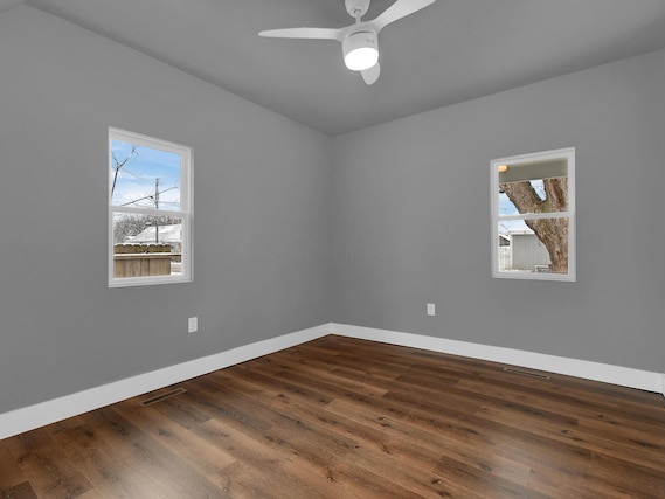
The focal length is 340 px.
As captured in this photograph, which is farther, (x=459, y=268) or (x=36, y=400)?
(x=459, y=268)

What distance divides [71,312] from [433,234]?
3.39 m

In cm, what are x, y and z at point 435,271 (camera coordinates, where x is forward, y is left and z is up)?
(389, -114, -25)

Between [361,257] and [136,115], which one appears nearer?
[136,115]

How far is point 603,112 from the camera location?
301 centimetres

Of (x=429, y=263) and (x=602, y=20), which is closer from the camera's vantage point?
(x=602, y=20)

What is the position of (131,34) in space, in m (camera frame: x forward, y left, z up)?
(2.41, 1.45, 1.55)

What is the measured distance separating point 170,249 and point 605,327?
12.5 feet

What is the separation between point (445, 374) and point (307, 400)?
1.33 m

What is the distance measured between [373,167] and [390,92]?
1076 mm

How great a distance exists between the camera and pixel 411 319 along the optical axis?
13.2ft

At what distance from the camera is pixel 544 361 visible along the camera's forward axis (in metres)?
3.26

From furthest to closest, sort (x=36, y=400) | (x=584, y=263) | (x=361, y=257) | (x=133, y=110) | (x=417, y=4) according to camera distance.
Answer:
(x=361, y=257), (x=584, y=263), (x=133, y=110), (x=36, y=400), (x=417, y=4)

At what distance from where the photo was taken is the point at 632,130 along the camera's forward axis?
2900mm

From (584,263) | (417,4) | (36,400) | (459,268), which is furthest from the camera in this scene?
(459,268)

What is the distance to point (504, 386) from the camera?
2901 millimetres

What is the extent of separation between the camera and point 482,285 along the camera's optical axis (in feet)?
11.8

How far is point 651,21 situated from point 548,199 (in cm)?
140

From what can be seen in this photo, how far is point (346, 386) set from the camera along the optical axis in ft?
9.50

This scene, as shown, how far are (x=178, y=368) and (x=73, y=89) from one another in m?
2.26

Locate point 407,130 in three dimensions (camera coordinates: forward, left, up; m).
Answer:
(4.09, -0.87, 1.40)

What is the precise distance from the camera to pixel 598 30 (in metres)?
2.53

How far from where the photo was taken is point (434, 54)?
274 cm
